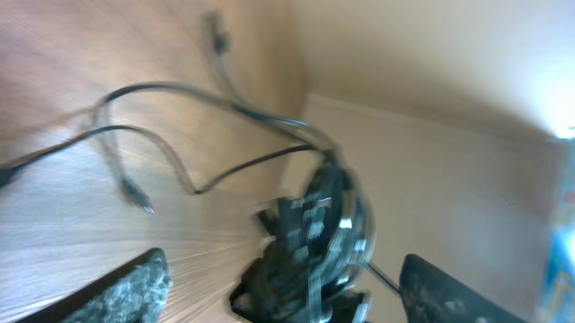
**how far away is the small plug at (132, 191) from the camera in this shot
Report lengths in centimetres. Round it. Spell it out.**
thirty-one centimetres

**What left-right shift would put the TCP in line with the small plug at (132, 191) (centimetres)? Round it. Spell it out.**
left by sixteen centimetres

